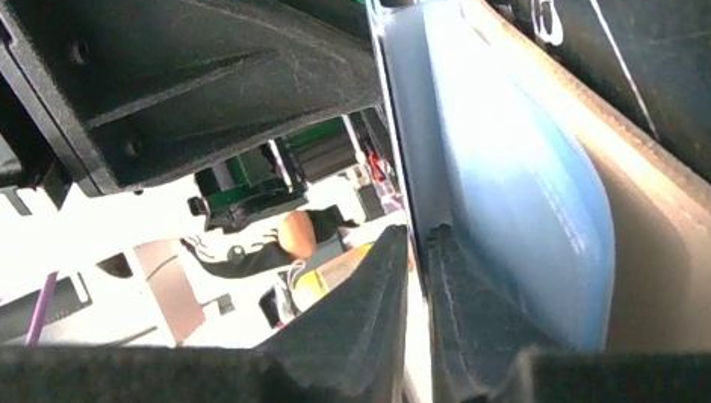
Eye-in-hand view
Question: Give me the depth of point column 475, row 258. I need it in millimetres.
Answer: Around 133 mm.

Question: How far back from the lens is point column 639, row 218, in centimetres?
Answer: It's roughly 7.8 cm from the lens.

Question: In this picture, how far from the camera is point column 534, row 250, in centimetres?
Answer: About 10.7 cm.

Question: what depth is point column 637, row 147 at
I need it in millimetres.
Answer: Somewhere near 72 mm.

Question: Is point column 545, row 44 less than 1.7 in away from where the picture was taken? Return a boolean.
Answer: False

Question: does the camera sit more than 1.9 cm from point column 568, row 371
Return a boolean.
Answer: True

